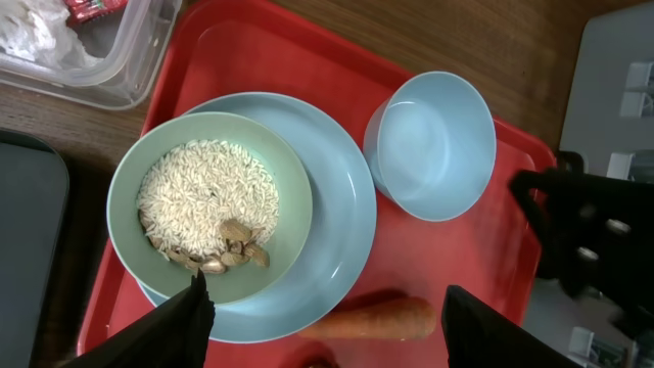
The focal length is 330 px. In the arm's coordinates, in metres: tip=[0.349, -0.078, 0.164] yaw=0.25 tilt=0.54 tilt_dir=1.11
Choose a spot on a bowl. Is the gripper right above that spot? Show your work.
Bowl: pixel (430, 142)
Going straight down, the gripper lands at: (247, 220)
Error right in the picture ≈ 0.173 m
Error up in the picture ≈ 0.064 m
Picture right, in the arm's axes = (cos(yaw), sin(yaw)) = (cos(0.25), sin(0.25)) = (0.969, 0.247)
Picture up, in the arm's axes = (-sin(yaw), cos(yaw)) = (-0.247, 0.969)
Move = error right × picture right + error up × picture up = 0.173 × (0.969, 0.247) + 0.064 × (-0.247, 0.969) = (0.152, 0.105) m
New position = tip + move = (0.349, -0.078) + (0.152, 0.105) = (0.501, 0.027) m
Length of the move = √(0.152² + 0.105²) = 0.185 m
Lined up (within 0.02 m)? 0.185 ≥ 0.02, so no
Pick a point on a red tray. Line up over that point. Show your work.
Red tray: pixel (246, 47)
Going straight down, the gripper lands at: (247, 220)
Error right in the picture ≈ 0.001 m
Error up in the picture ≈ 0.129 m
Picture right, in the arm's axes = (cos(yaw), sin(yaw)) = (cos(0.25), sin(0.25)) = (0.969, 0.247)
Picture up, in the arm's axes = (-sin(yaw), cos(yaw)) = (-0.247, 0.969)
Move = error right × picture right + error up × picture up = 0.001 × (0.969, 0.247) + 0.129 × (-0.247, 0.969) = (-0.031, 0.125) m
New position = tip + move = (0.349, -0.078) + (-0.031, 0.125) = (0.318, 0.047) m
Length of the move = √((-0.031)² + 0.125²) = 0.129 m
Lined up to begin with (within 0.02 m)? 0.129 ≥ 0.02, so no
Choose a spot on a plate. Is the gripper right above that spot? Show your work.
Plate: pixel (267, 317)
Going straight down, the gripper lands at: (247, 220)
Error right in the picture ≈ 0.018 m
Error up in the picture ≈ -0.080 m
Picture right, in the arm's axes = (cos(yaw), sin(yaw)) = (cos(0.25), sin(0.25)) = (0.969, 0.247)
Picture up, in the arm's axes = (-sin(yaw), cos(yaw)) = (-0.247, 0.969)
Move = error right × picture right + error up × picture up = 0.018 × (0.969, 0.247) + (-0.080) × (-0.247, 0.969) = (0.037, -0.073) m
New position = tip + move = (0.349, -0.078) + (0.037, -0.073) = (0.386, -0.151) m
Length of the move = √(0.037² + (-0.073)²) = 0.082 m
Lined up (within 0.02 m)? 0.082 ≥ 0.02, so no
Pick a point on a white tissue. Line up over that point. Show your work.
White tissue: pixel (39, 40)
Going straight down, the gripper lands at: (247, 220)
Error right in the picture ≈ -0.115 m
Error up in the picture ≈ 0.107 m
Picture right, in the arm's axes = (cos(yaw), sin(yaw)) = (cos(0.25), sin(0.25)) = (0.969, 0.247)
Picture up, in the arm's axes = (-sin(yaw), cos(yaw)) = (-0.247, 0.969)
Move = error right × picture right + error up × picture up = -0.115 × (0.969, 0.247) + 0.107 × (-0.247, 0.969) = (-0.138, 0.075) m
New position = tip + move = (0.349, -0.078) + (-0.138, 0.075) = (0.211, -0.003) m
Length of the move = √((-0.138)² + 0.075²) = 0.157 m
Lined up to begin with (within 0.02 m)? 0.157 ≥ 0.02, so no
